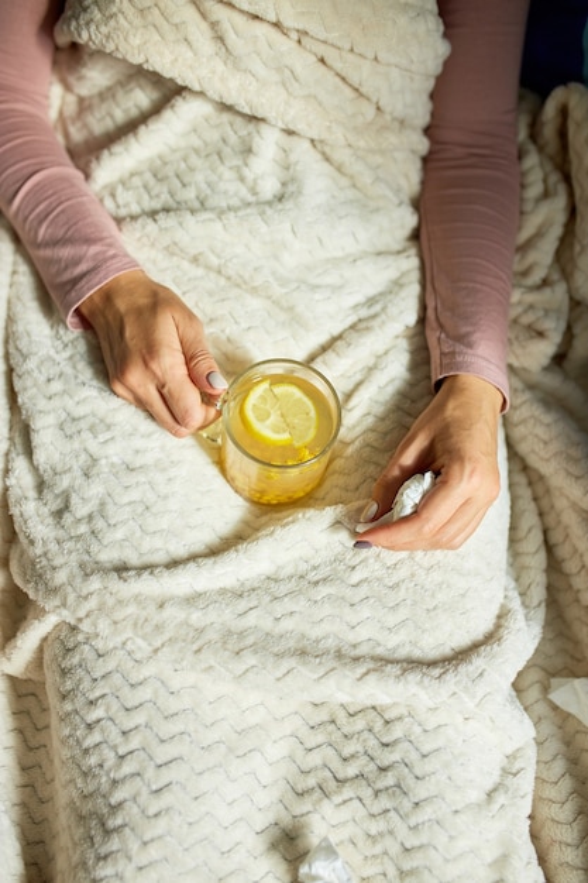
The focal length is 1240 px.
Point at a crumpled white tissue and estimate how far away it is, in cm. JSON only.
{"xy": [403, 501], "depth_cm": 82.4}
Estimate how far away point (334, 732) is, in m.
0.822
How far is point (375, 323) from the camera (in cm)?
92.1
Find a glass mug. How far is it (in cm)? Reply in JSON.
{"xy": [277, 430], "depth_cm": 83.9}
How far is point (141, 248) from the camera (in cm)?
92.7
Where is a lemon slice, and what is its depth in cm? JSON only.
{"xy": [279, 413], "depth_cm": 84.7}
